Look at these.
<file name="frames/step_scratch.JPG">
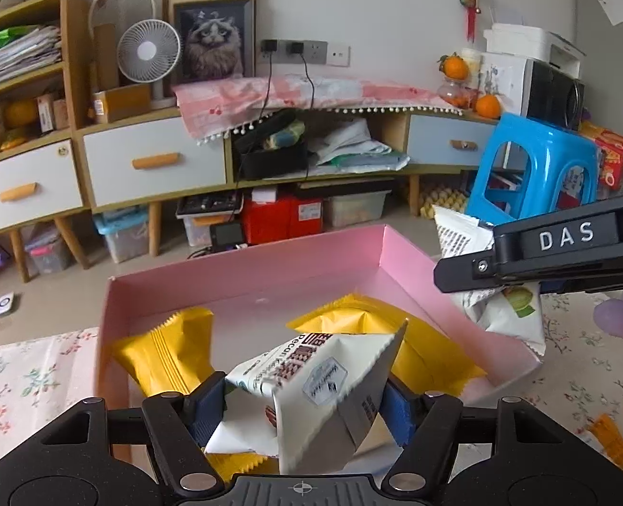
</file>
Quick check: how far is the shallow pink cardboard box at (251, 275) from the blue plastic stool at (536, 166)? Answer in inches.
36.2 inches.
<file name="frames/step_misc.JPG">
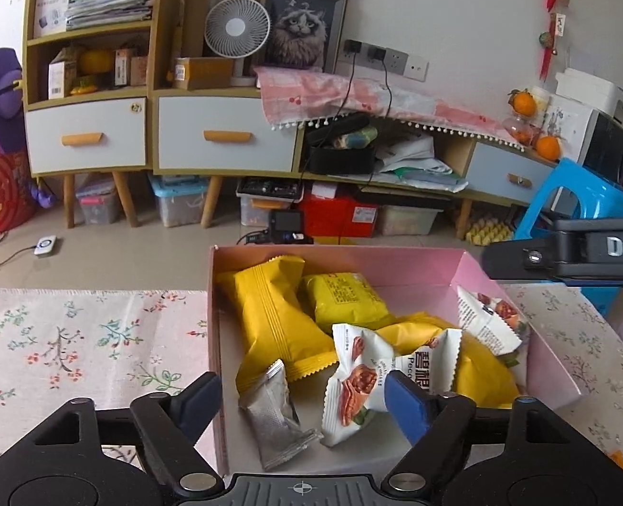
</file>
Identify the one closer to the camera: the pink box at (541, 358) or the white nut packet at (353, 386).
The white nut packet.
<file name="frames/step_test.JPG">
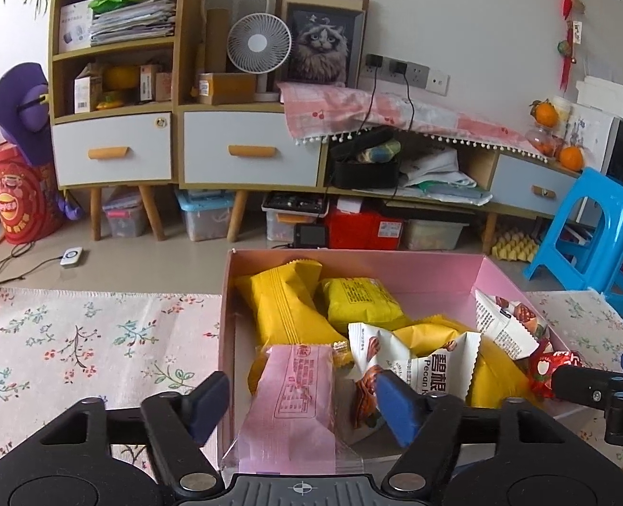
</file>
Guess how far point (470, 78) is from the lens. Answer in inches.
43.5 inches.
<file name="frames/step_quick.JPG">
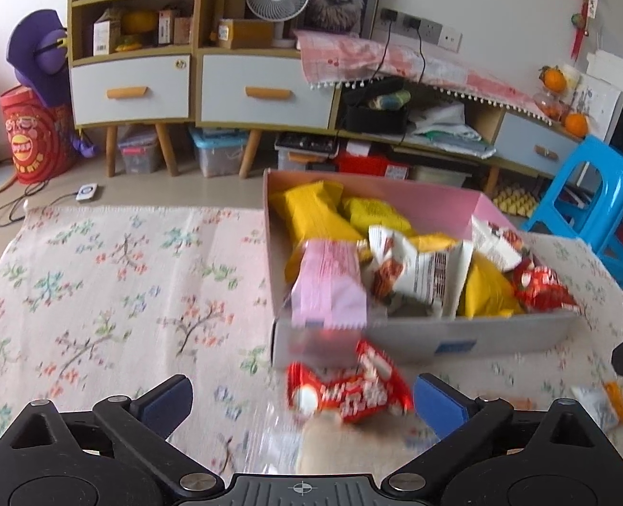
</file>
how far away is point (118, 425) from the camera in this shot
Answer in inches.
2.8 inches.
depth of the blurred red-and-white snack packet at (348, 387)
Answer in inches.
7.2 inches.
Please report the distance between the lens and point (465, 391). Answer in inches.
8.6 inches.
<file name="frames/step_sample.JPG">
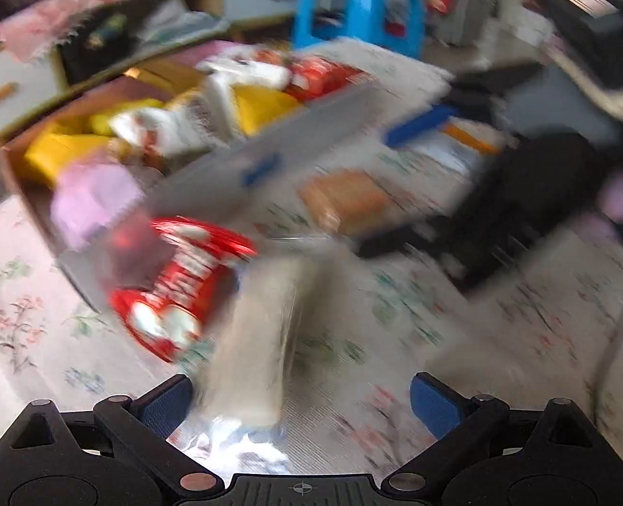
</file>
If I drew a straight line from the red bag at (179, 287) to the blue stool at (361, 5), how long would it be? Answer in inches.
42.2 inches.
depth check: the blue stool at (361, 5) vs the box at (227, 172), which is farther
The blue stool.
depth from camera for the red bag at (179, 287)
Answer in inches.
5.9 inches.
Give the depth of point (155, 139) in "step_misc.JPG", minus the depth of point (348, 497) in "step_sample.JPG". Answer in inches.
30.4 inches.
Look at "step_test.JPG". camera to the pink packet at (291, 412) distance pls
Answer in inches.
5.3 inches.
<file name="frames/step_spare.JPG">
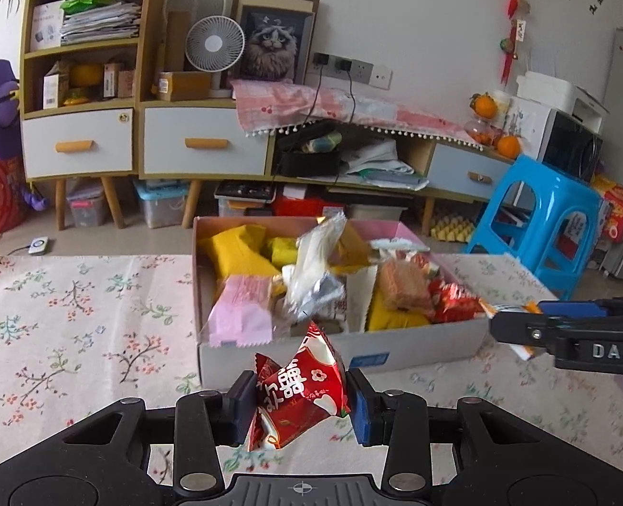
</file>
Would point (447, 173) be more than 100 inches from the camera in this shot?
Nope.
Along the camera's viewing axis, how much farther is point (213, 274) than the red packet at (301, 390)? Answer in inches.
9.0 inches.
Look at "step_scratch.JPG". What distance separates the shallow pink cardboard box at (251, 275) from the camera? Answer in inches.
11.7 inches.
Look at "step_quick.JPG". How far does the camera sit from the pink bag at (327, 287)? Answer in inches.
7.5 inches.
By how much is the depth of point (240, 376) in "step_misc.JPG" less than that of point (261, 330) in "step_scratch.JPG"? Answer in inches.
2.3 inches.
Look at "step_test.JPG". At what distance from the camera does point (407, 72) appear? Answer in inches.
42.6 inches.
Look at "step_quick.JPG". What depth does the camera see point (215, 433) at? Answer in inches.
7.0 inches.
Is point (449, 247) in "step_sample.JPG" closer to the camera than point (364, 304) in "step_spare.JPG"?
Yep.
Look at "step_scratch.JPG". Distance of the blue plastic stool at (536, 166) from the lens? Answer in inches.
33.2 inches.
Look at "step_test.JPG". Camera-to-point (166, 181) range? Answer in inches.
35.4 inches.
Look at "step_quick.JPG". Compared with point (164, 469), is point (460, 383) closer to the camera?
Nope.
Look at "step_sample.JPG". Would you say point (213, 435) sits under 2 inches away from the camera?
Nope.
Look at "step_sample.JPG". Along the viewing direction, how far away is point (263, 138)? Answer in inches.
7.7 inches.
